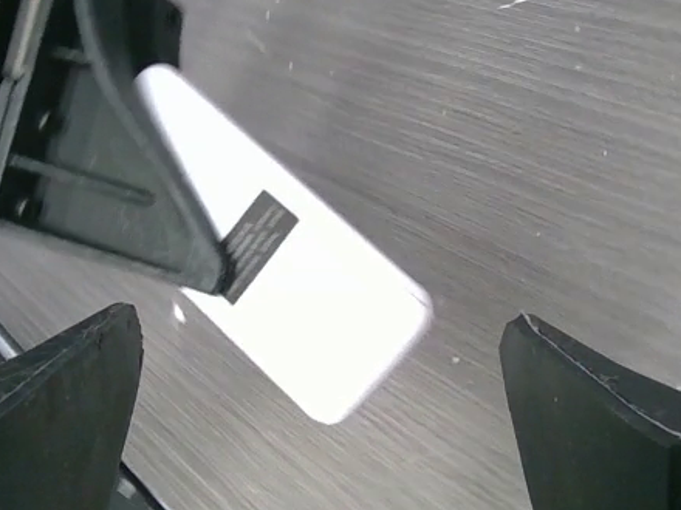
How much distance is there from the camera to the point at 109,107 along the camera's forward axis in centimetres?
22.1

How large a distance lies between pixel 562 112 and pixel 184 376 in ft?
0.916

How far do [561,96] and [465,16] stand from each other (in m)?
0.088

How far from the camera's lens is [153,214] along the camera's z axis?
21.8 cm

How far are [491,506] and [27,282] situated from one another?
1.333 ft

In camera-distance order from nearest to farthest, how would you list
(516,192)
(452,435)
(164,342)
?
(452,435), (516,192), (164,342)

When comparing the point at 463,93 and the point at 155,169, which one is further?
the point at 463,93

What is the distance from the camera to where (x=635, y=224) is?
0.326 meters

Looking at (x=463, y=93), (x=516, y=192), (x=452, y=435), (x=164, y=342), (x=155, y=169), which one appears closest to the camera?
(x=155, y=169)

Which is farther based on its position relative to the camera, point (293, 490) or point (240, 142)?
point (293, 490)

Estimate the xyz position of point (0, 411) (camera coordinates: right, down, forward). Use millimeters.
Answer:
(-45, 21, 88)

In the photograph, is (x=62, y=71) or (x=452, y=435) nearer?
(x=62, y=71)

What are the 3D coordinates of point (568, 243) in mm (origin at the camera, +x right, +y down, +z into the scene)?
(115, -6, 338)

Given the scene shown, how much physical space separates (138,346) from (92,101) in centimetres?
10.8

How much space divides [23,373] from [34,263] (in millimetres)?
485

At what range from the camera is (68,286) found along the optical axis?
0.513 metres

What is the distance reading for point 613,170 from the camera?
0.338 metres

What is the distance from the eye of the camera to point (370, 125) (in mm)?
420

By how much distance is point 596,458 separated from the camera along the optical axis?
97 mm

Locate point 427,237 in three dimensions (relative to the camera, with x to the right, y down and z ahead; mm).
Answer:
(49, -10, 378)

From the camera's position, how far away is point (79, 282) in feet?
1.671

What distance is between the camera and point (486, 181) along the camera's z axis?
370 mm

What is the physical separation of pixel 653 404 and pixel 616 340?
0.784ft
